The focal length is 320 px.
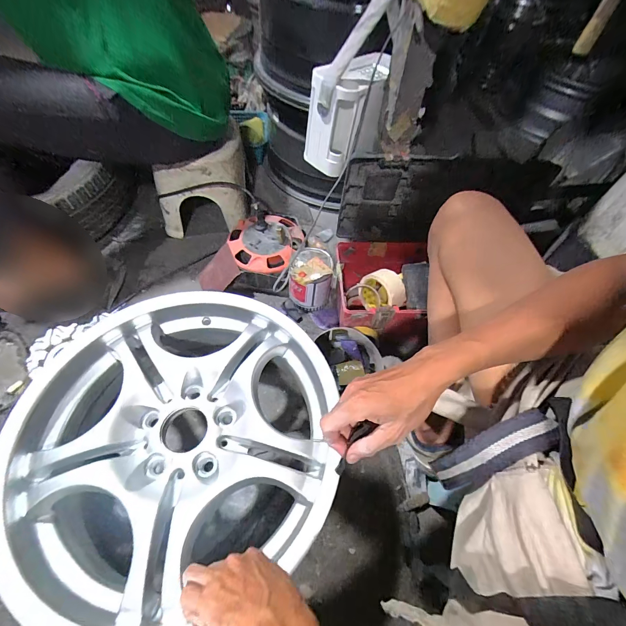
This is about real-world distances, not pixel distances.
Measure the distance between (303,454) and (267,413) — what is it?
23.4cm

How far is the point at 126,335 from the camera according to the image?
54.5 centimetres

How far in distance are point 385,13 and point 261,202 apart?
0.545 metres

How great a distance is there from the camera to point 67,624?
1.090ft

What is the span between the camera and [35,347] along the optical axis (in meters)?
0.660

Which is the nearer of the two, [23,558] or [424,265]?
[23,558]

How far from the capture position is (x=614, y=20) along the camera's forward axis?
58.7 cm

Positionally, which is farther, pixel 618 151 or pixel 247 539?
pixel 618 151

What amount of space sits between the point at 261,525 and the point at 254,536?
0.019 meters

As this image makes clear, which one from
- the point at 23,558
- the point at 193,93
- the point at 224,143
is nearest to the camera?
the point at 23,558

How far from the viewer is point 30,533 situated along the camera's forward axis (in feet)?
1.289

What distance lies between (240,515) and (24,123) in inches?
31.05

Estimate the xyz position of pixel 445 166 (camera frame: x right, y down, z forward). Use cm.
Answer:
(24.9, -27.5, 59.7)

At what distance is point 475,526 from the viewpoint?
13.91 inches

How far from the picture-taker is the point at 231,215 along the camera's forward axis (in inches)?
32.85

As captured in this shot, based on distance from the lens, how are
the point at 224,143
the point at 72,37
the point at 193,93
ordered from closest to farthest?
1. the point at 72,37
2. the point at 193,93
3. the point at 224,143

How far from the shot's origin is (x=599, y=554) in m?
0.255

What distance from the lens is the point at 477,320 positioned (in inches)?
17.53

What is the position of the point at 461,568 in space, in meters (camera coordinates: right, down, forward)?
(0.162, 0.280, 0.348)

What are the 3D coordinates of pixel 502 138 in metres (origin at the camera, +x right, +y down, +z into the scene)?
(0.501, -0.462, 0.840)

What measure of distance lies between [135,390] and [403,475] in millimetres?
513

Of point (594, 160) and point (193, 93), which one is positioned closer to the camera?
point (193, 93)

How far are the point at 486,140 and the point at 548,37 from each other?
0.235m
